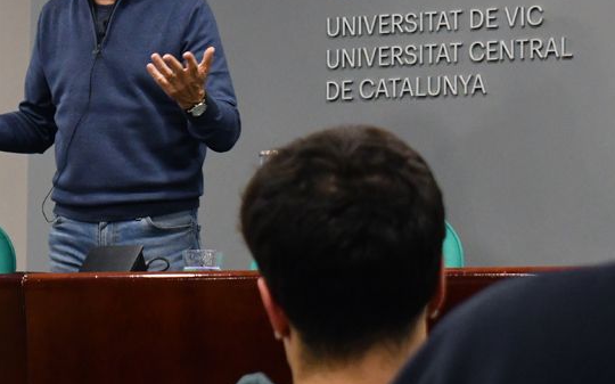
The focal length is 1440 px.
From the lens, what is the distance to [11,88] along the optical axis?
19.3ft

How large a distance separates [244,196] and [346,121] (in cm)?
398

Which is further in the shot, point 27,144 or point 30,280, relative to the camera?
point 27,144

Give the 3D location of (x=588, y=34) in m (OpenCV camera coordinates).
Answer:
(1.00, -0.56, 5.19)

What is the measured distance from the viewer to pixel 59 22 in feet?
14.3

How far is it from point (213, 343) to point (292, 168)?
96 cm

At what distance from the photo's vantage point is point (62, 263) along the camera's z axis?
13.5ft

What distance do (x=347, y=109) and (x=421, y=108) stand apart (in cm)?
28

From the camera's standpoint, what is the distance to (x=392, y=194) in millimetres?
1504

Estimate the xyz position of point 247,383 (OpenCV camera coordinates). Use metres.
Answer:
(-0.06, 0.19, 1.45)

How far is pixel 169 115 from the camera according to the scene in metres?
4.13

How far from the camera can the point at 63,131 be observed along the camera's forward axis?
4.26m

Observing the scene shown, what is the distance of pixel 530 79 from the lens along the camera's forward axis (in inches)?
207

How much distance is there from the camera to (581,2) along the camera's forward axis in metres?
5.20

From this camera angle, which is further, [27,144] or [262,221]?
[27,144]

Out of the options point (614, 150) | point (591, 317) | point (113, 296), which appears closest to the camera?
point (591, 317)

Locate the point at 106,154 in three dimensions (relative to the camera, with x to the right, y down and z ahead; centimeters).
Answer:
(-58, -11, 412)

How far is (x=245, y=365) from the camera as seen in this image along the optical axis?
2.41m

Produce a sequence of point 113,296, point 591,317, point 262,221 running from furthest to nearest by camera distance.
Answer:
point 113,296
point 262,221
point 591,317

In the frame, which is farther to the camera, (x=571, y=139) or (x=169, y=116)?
(x=571, y=139)

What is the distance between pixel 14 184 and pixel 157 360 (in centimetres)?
355

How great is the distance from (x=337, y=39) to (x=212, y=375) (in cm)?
316

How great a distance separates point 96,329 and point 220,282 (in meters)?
0.26
